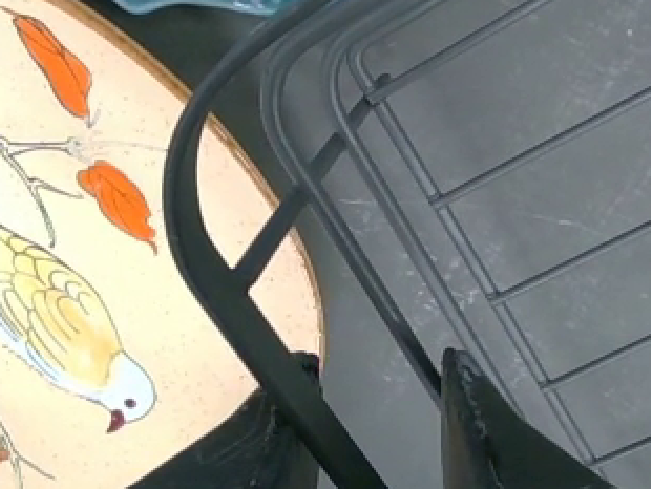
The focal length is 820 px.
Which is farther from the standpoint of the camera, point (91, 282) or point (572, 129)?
point (91, 282)

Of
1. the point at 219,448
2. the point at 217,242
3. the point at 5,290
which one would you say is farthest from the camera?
the point at 5,290

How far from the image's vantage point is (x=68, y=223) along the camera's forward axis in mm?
232

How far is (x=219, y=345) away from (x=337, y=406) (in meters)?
0.044

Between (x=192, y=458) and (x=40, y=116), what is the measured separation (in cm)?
14.7

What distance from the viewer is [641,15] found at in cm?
19.8

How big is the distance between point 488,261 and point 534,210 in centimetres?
1.9

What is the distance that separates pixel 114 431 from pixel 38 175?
84 mm

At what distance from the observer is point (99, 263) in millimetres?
236

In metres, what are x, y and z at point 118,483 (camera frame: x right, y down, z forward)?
(-0.066, 0.077, 0.264)

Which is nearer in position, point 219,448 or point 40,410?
point 219,448

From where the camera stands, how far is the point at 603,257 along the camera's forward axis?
224mm

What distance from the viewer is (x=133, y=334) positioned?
0.244 meters

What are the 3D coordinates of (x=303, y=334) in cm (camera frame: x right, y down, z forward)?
(-0.6, 2.4, 21.9)

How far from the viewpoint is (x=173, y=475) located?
0.091m

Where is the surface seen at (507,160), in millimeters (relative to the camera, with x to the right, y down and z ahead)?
(48, -22, 217)

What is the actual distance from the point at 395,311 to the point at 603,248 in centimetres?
6.1

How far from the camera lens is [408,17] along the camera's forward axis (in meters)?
0.204

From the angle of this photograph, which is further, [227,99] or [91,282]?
[91,282]

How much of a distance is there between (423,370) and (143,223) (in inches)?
3.56

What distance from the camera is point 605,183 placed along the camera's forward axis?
0.215 m

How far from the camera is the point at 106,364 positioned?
0.249 metres

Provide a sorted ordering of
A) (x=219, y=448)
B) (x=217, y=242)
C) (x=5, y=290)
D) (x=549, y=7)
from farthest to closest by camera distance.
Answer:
(x=5, y=290) > (x=217, y=242) > (x=549, y=7) > (x=219, y=448)
